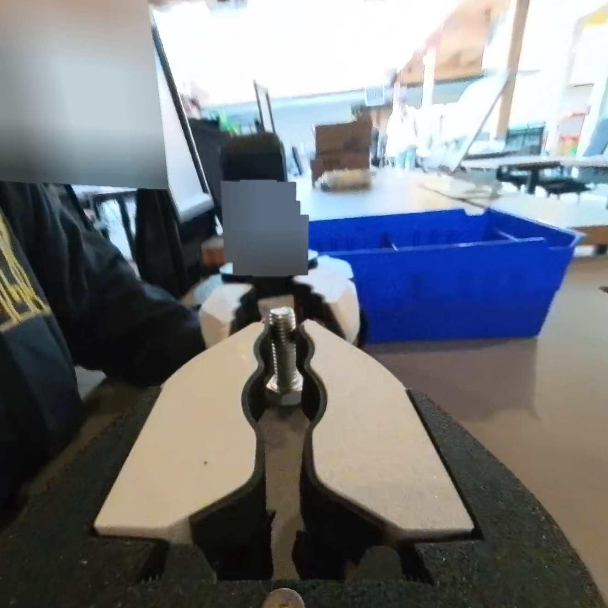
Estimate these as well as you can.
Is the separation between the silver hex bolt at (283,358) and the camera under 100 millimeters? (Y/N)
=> N
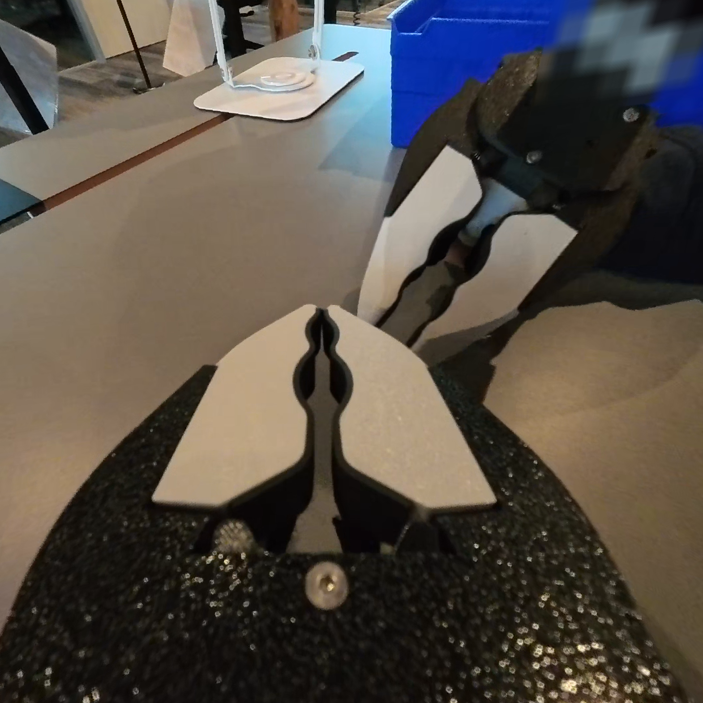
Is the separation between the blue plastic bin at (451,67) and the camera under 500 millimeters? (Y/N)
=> Y
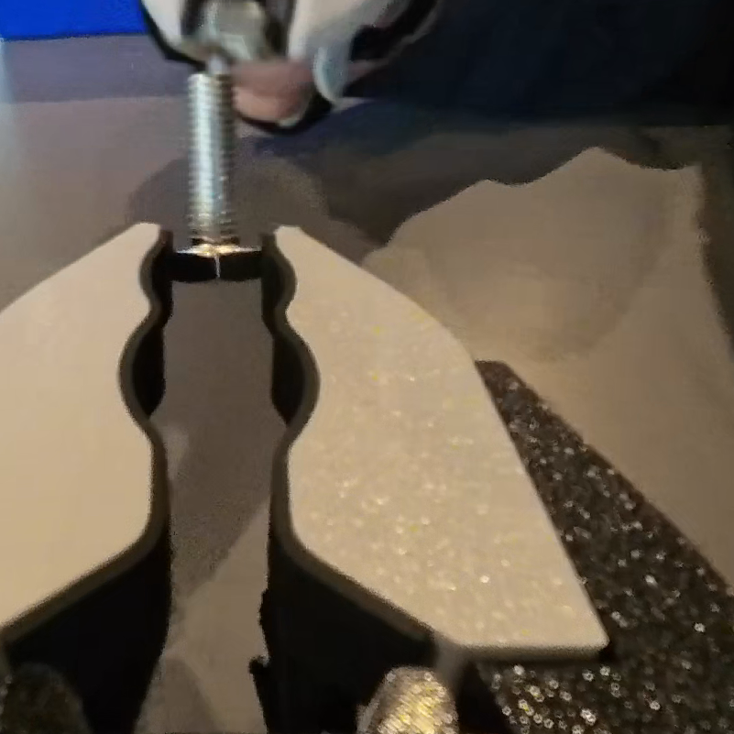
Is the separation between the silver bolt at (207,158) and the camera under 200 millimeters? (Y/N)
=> Y
